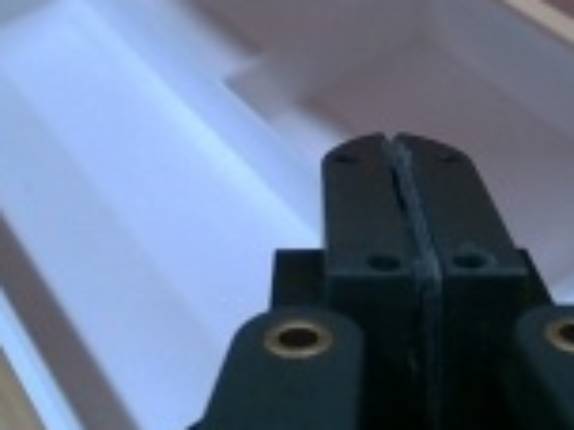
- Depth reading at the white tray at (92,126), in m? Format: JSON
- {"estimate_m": 0.249}
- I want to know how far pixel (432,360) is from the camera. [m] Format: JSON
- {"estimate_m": 0.079}
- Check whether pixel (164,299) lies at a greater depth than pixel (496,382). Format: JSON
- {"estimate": true}
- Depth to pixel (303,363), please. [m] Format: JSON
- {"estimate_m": 0.068}
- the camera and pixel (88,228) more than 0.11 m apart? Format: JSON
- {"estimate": true}
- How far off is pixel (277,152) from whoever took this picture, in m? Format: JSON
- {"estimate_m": 0.213}
